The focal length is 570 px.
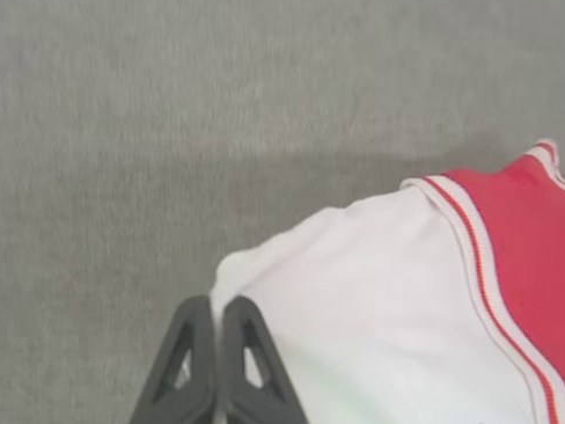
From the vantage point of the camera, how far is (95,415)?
21.5 cm

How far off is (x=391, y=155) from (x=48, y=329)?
0.171 metres

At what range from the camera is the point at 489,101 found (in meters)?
0.295

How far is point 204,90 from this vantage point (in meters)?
0.267

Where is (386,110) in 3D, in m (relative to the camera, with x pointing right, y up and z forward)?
(0.049, 0.048, 0.281)

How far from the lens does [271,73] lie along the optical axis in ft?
0.909

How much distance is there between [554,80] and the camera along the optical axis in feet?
1.010

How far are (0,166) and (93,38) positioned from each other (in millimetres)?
76

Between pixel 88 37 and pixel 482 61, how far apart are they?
19.5 centimetres

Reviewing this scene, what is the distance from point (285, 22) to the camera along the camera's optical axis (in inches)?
11.42

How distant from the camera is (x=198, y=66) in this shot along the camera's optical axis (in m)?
0.272

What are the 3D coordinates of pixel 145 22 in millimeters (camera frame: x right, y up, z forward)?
(-66, 91, 276)

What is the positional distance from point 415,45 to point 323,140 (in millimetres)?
75

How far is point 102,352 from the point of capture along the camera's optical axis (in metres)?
0.222

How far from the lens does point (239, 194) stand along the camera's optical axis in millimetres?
253

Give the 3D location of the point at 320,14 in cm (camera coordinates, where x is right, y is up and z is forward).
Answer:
(1.8, 9.8, 29.6)

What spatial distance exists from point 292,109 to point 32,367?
6.37 inches

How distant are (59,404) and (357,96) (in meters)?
0.193
